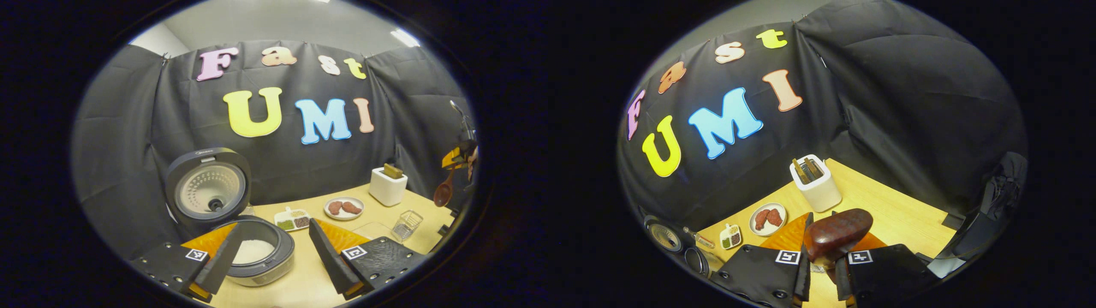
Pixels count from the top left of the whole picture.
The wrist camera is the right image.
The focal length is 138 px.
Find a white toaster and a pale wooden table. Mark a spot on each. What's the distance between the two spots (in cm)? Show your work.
White toaster: at (818, 183), depth: about 43.1 cm
Pale wooden table: at (899, 213), depth: about 37.2 cm
Gap in the image plane: about 29.3 cm
Depth gap = 43.1 - 37.2 = 5.9 cm
Straight-line distance = sqrt(gap in the image plane^2 + depth gap^2) = sqrt(29.3^2 + 5.9^2) = 29.9 cm
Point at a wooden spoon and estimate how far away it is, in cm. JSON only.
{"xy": [839, 233], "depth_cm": 6.0}
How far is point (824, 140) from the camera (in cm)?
96.6
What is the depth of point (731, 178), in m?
0.65
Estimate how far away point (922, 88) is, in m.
0.44
